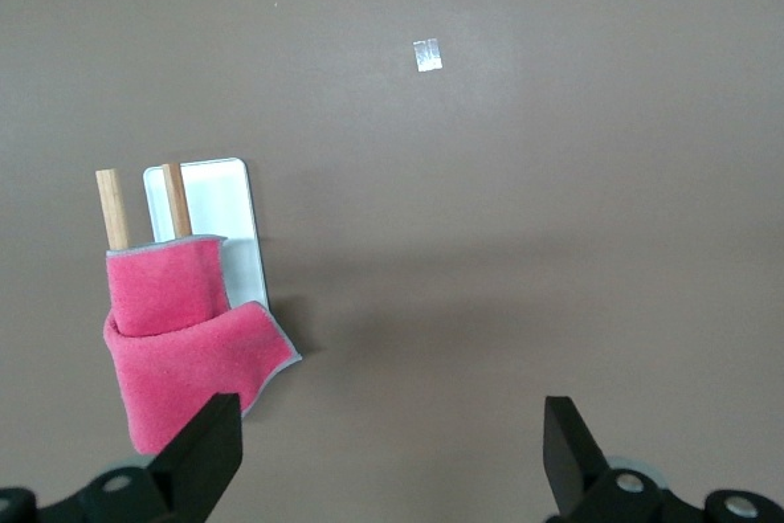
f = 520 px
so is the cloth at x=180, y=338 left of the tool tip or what Yes.
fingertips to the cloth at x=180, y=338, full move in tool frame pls 0.197 m left, 0.067 m down, 0.257 m forward.
